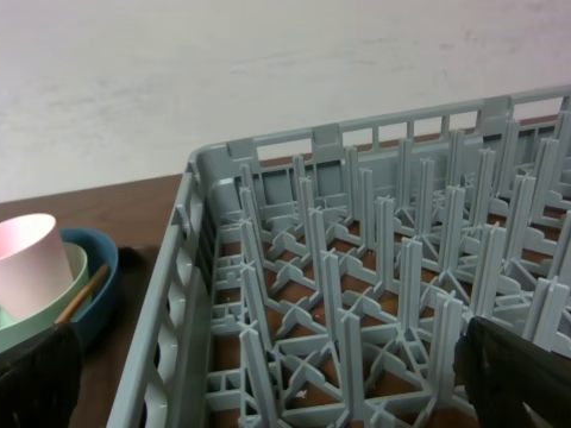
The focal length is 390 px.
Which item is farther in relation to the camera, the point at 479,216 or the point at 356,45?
the point at 356,45

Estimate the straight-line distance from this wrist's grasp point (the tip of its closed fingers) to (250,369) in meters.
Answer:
0.123

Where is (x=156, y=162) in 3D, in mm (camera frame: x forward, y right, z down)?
(611, -208, -83)

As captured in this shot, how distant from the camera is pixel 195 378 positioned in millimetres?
249

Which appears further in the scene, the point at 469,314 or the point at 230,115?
the point at 230,115

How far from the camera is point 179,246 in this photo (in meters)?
0.278

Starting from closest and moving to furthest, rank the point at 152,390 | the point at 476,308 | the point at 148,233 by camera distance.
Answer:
1. the point at 152,390
2. the point at 476,308
3. the point at 148,233

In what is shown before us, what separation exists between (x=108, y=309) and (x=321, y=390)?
0.192m

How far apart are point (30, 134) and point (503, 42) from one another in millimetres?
717

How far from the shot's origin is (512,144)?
1.399 ft

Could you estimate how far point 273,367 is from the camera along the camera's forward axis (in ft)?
0.889

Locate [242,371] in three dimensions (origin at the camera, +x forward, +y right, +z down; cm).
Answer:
(26.9, -3.1, 11.1)

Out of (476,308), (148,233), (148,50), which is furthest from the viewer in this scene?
(148,50)

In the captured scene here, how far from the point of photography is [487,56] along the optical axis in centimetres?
57.0

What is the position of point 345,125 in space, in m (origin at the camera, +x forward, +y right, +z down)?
(0.423, 0.064, -0.096)

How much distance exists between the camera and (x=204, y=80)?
1.822 ft

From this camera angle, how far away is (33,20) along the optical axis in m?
0.500

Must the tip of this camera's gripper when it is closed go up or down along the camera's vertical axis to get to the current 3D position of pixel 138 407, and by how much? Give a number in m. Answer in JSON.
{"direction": "down", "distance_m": 0.052}

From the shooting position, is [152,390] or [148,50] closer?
[152,390]

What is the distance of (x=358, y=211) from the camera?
427mm

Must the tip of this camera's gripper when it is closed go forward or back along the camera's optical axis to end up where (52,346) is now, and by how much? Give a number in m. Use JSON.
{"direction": "back", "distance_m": 0.017}

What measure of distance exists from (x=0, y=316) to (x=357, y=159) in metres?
0.382

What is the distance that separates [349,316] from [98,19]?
0.525 metres

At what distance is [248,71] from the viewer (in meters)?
0.555

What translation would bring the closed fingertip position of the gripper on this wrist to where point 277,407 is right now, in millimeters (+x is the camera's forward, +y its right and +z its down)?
(149, 0, 88)

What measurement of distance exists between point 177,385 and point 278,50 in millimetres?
466

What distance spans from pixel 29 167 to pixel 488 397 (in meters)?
0.697
